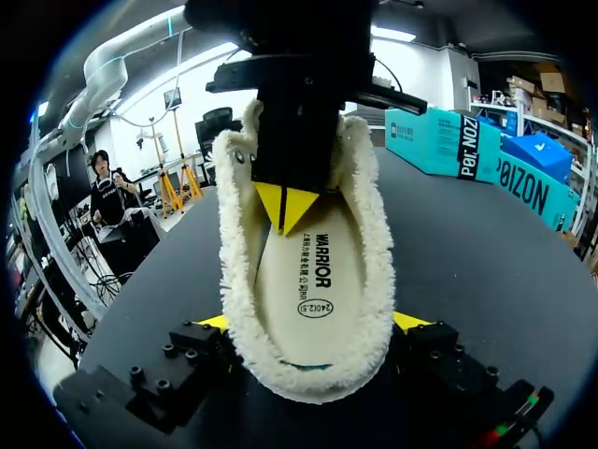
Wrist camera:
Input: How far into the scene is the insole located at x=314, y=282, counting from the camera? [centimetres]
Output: It's 9.8 centimetres away.
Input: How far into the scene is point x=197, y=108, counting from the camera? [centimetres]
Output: It's 226.5 centimetres away.
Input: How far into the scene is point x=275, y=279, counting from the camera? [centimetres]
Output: It's 10.2 centimetres away.
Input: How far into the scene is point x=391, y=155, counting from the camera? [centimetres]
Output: It's 50.7 centimetres away.
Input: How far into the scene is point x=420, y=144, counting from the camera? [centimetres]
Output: It's 34.8 centimetres away.
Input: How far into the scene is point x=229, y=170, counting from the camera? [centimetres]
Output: It's 9.6 centimetres away.
